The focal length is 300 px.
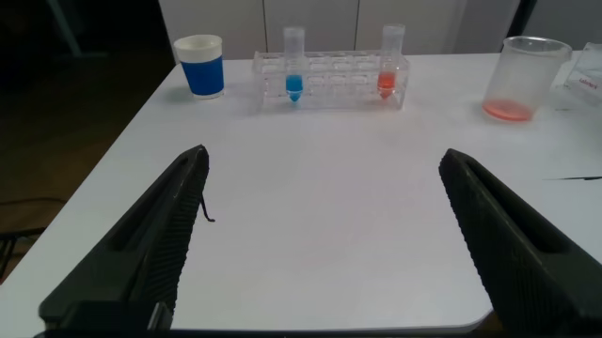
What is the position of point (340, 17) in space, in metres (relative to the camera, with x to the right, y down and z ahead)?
(0.197, -0.651, 1.308)

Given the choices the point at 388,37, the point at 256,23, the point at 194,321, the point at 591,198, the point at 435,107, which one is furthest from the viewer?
the point at 256,23

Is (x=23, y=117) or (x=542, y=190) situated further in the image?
(x=23, y=117)

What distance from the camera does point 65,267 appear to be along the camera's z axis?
28.1cm

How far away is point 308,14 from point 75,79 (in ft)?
7.51

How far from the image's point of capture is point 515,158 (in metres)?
0.39

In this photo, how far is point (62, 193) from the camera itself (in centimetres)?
149.1

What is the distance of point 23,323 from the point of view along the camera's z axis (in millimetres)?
242

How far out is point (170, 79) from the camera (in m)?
0.60

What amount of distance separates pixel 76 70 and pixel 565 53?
331.1 centimetres

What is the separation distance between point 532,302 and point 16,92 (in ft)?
10.82

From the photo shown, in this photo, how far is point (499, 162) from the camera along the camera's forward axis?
382 millimetres

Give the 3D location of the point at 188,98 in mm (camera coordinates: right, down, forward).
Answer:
(-190, -124, 539)

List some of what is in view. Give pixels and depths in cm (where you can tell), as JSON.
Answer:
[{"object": "blue-and-white paper cup", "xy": [200, 65], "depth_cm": 49.2}, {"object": "beaker", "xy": [522, 80]}]

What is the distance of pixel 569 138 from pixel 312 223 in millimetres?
391

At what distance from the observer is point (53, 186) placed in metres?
1.54

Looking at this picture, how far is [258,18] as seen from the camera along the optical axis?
1.29 m

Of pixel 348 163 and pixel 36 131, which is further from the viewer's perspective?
pixel 36 131
